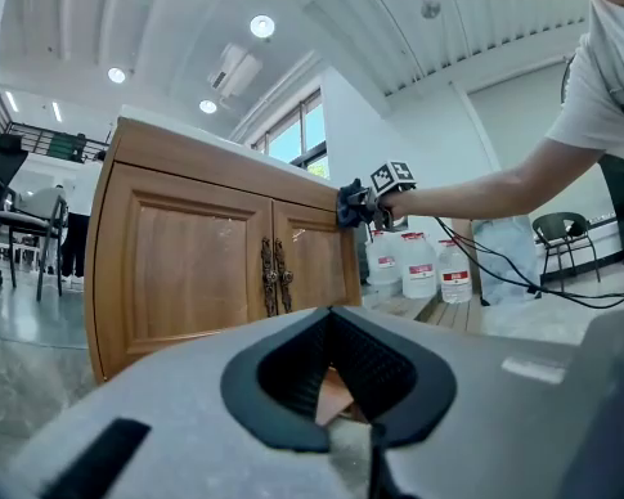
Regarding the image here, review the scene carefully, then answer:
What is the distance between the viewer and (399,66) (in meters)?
1.703

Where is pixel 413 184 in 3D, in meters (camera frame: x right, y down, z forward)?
(0.235, -0.144, 0.395)

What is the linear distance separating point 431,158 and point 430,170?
0.158m

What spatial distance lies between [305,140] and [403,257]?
389.9 centimetres

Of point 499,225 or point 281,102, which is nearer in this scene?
point 499,225

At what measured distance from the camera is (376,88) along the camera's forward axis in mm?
2001

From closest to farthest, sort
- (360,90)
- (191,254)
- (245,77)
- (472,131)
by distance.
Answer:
(191,254)
(472,131)
(360,90)
(245,77)

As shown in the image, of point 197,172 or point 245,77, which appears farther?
point 245,77

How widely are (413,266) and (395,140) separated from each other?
2.023 metres

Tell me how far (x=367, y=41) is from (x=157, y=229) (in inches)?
107.50

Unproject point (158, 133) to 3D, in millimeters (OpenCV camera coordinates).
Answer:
(-240, -167, 220)

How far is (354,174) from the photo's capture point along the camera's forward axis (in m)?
2.901

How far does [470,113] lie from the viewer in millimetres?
1599

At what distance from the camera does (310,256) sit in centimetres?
43.5

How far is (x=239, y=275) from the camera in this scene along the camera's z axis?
0.317m

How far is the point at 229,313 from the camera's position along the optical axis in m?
0.297

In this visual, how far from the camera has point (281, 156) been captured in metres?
4.891

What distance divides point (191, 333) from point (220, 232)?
160 mm

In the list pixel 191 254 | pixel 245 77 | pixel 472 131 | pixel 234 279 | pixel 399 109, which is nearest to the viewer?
pixel 191 254

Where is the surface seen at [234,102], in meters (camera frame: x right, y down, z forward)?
(-2.559, -4.583, 4.863)

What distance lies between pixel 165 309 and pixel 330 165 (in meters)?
3.454

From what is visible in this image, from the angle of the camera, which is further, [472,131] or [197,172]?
[472,131]

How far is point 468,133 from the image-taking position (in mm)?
1667
